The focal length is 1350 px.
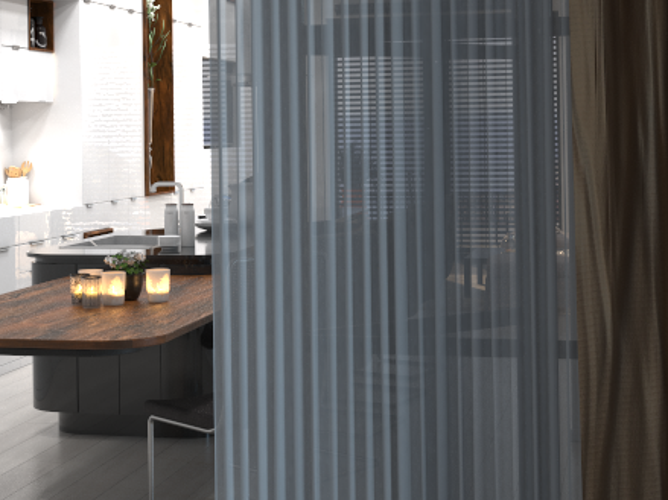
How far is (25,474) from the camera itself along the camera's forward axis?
5844 mm

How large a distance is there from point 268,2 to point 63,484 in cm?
408

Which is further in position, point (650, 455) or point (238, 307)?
point (238, 307)

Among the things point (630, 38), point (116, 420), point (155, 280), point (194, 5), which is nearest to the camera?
point (630, 38)

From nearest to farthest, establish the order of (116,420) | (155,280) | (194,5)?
(155,280)
(116,420)
(194,5)

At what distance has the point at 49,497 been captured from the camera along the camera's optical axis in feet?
18.0

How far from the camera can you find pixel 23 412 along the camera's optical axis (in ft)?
23.4

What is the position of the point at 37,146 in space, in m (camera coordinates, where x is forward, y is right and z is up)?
(9.41, -2.08, 0.72)

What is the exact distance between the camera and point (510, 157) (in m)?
1.89

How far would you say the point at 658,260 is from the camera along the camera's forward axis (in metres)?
1.75

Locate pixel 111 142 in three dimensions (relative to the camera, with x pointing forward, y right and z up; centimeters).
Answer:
(987, -164, 79)

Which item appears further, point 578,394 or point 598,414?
point 578,394

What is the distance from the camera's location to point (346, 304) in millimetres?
1961

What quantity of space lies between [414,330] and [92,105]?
783 centimetres

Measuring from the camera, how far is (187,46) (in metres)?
11.5

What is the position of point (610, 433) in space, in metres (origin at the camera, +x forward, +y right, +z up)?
(1.75, 0.35, -0.23)

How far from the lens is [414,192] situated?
1941mm

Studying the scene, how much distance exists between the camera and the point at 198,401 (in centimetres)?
509

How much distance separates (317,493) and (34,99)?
7.46 metres

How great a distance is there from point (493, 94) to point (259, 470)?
64cm

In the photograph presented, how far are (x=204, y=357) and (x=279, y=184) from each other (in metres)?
4.41

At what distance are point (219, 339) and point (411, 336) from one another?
0.29 m

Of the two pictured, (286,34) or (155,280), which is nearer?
(286,34)
